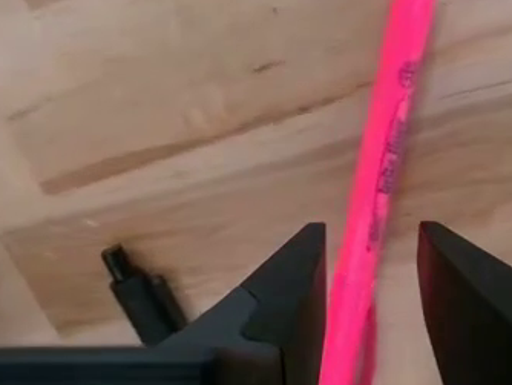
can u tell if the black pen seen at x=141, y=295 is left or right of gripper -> left
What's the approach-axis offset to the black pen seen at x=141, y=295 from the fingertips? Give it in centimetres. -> 2.4
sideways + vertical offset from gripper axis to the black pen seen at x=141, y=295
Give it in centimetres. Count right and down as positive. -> (-6.5, 3.2)
